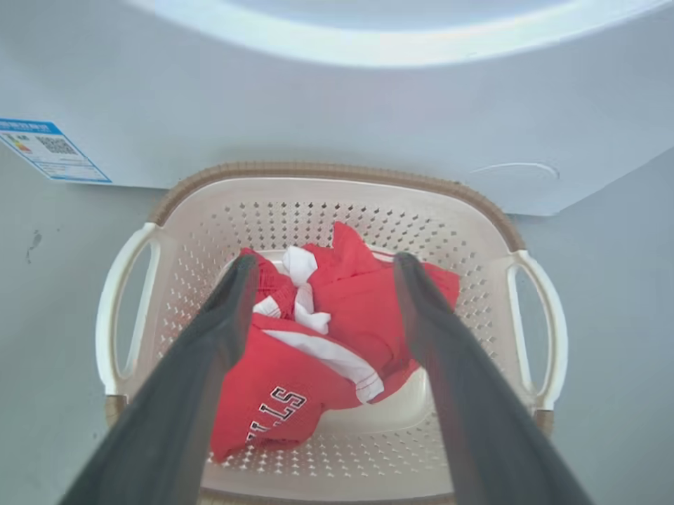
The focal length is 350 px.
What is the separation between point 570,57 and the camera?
0.690ft

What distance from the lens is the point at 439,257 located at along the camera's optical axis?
35.5 centimetres

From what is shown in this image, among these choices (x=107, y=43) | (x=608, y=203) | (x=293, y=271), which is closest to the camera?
(x=107, y=43)

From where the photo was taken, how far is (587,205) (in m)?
0.500

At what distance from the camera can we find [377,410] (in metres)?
0.367

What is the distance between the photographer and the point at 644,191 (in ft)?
1.708

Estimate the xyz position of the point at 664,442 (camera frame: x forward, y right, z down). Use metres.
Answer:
(0.399, 0.394, 0.230)

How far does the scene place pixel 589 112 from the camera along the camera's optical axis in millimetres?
258

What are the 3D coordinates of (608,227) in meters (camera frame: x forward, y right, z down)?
(0.491, 0.394, -0.036)

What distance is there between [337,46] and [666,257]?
1.856 feet

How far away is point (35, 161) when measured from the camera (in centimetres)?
35.1

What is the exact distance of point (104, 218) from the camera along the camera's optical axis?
0.410 metres

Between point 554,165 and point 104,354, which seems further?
point 554,165

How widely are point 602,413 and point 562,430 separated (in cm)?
5.9

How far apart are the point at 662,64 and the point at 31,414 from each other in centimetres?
61.4

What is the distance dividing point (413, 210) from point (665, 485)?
44.4cm

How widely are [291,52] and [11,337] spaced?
41.8 centimetres

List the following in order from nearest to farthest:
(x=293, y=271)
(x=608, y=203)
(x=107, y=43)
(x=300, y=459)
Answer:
(x=107, y=43) → (x=300, y=459) → (x=293, y=271) → (x=608, y=203)

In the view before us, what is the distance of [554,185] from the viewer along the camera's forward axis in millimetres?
368

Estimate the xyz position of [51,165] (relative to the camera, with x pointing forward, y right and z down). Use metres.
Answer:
(0.357, -0.308, -0.094)

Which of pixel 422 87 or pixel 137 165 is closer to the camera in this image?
pixel 422 87

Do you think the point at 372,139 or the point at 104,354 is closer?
the point at 104,354

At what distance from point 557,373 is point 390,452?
15.4 cm
